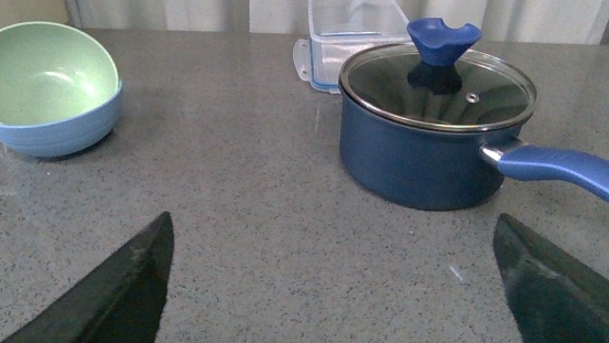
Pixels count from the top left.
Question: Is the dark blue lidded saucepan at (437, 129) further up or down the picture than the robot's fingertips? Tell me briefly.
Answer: In the picture, the dark blue lidded saucepan at (437, 129) appears further up.

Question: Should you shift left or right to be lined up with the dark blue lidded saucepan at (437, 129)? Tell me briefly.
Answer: Going by the photo, right.

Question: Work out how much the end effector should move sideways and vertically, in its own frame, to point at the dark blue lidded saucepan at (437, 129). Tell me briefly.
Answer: You'd move 0.105 m to the right and 0.100 m down.

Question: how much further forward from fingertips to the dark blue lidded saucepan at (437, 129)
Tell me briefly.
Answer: 0.213 m ahead.

